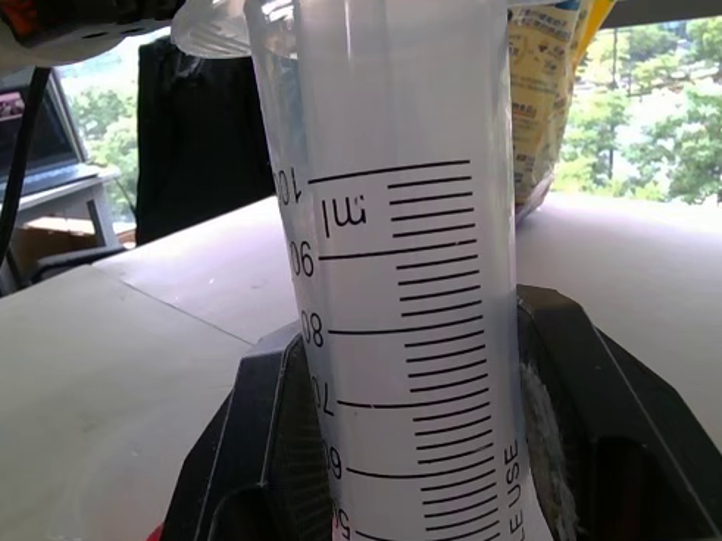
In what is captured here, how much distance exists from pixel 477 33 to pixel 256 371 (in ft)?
0.18

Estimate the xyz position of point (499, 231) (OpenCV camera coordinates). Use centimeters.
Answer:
(1.9, -0.5, 7.9)

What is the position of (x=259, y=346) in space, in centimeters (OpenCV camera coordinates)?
(-1.5, 1.2, 8.9)

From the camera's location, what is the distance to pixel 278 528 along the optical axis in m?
0.06

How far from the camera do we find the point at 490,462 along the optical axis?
3.28 inches

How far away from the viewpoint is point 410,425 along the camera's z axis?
0.262ft

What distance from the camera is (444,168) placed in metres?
0.07

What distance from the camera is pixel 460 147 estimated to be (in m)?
0.08

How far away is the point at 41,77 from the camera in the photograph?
20.0cm

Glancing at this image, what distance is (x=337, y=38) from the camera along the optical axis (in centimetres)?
7.5

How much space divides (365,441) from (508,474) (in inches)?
0.90

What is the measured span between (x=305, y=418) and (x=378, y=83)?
4.6 cm

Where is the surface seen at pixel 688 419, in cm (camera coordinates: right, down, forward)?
(3.6, 1.6, 6.3)

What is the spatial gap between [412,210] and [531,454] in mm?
42

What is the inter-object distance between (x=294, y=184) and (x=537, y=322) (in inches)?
1.50

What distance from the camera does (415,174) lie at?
74mm

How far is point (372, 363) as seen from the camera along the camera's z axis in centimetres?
7.9

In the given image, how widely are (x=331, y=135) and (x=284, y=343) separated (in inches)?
1.25
